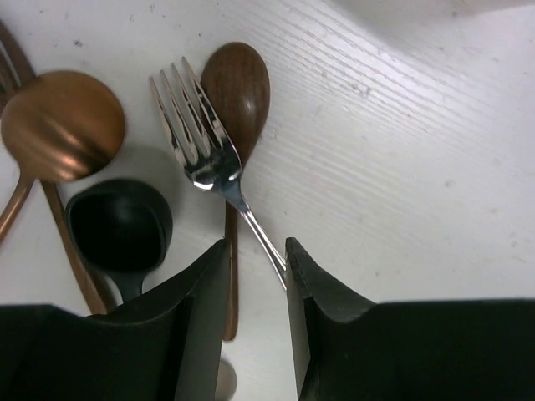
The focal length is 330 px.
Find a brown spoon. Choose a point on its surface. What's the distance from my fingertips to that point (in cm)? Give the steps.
Where the fingertips would meet: at (257, 245), depth ≈ 14.9 cm
Brown spoon: at (63, 124), depth ≈ 14.7 cm
Forward = object depth − fingertip depth = 14.7 − 14.9 = -0.2 cm
Right of the fingertips ≈ -8.7 cm
Down from the fingertips ≈ -5.4 cm
Straight-line distance = √(forward² + right² + down²) = √((-0.2)² + (-8.7)² + (-5.4)²) = 10.2 cm
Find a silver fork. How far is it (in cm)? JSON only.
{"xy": [211, 164], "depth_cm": 14.7}
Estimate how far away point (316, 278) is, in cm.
9.5
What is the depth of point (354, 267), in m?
0.188
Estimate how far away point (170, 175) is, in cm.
16.7
